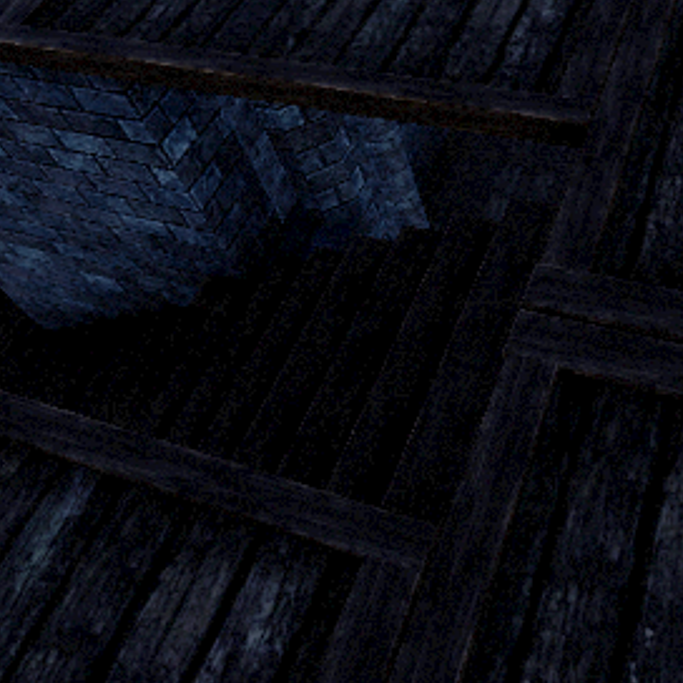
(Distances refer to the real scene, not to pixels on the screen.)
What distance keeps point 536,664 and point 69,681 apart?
3.78 ft

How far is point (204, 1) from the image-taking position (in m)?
3.84

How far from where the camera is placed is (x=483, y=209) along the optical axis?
15.4 meters

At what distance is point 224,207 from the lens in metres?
5.04

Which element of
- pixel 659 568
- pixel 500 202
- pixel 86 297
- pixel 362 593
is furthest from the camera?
pixel 500 202

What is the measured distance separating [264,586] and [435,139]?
14891 mm

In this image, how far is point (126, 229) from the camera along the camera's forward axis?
552cm

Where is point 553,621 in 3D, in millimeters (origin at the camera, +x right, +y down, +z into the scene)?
(524, 655, 2011)

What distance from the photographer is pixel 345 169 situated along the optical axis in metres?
5.13

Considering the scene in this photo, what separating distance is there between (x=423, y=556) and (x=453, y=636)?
20 centimetres

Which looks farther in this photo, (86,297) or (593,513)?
(86,297)

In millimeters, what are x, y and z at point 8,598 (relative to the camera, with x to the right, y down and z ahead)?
(-832, 637, 2500)

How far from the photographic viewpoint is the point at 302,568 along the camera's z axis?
2.28 meters

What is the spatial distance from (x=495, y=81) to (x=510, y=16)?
1.38 ft

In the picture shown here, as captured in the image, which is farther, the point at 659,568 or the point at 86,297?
the point at 86,297

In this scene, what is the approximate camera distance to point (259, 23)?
3.63m

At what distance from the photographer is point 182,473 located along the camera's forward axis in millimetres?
2496

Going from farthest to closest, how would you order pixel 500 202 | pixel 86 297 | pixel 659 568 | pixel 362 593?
pixel 500 202 > pixel 86 297 > pixel 362 593 > pixel 659 568

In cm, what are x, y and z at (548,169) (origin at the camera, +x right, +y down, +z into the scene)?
(418, -348, 1545)

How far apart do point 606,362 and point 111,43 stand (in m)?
2.75

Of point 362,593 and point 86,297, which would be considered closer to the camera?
point 362,593

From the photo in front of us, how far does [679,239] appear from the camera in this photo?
95.0 inches

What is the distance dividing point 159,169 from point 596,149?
2730 millimetres
